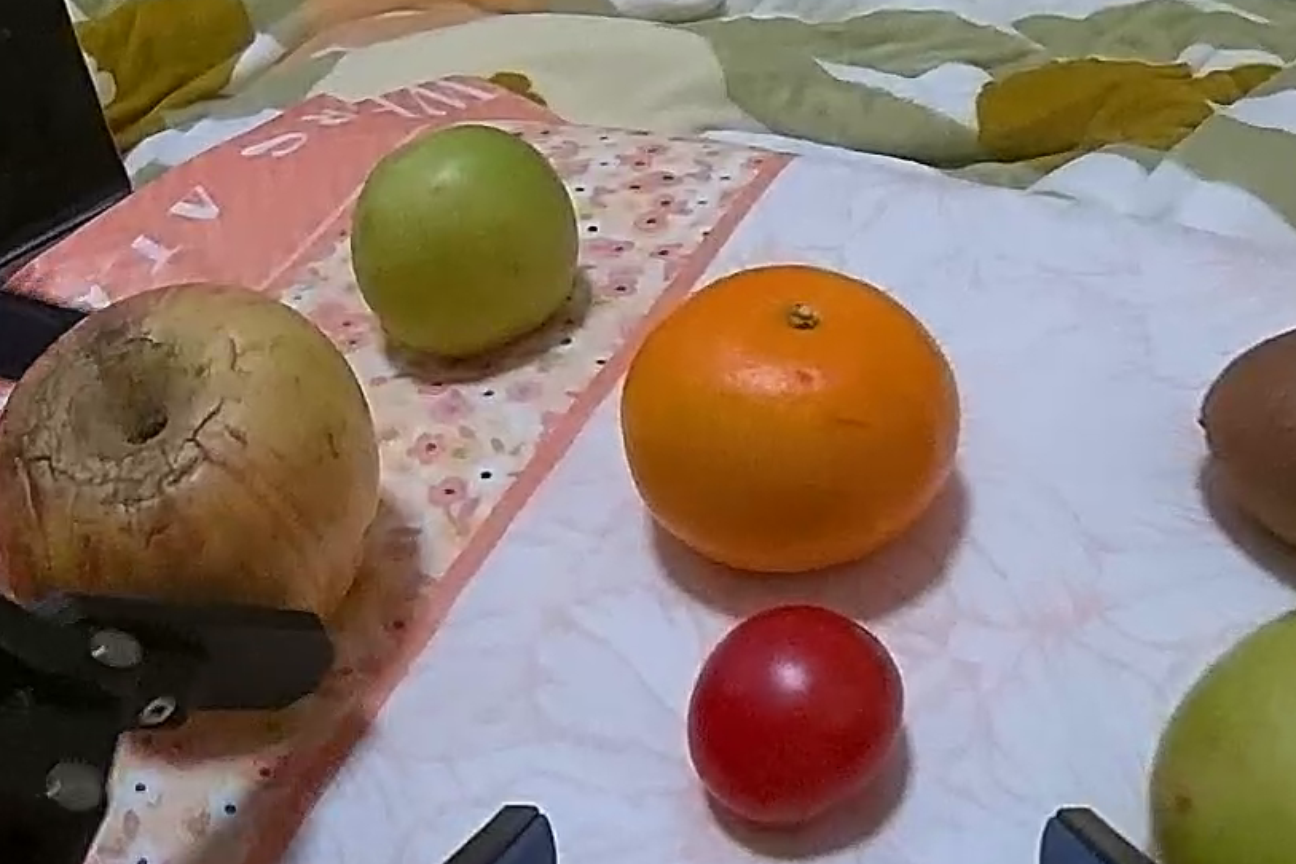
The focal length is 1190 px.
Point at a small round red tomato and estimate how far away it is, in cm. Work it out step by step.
Pixel: (794, 708)
Opposite edges: (711, 795), (871, 635)
Apparent size = sqrt((871 - 711)^2 + (795 - 635)^2) = 226 px
True size: about 3.3 cm
Distance from the camera = focal length * true size / apparent size = 1190 * 3.3 / 226 = 17.4 cm
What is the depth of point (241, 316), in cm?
18.4
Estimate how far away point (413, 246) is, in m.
0.242
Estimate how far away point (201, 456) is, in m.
0.171
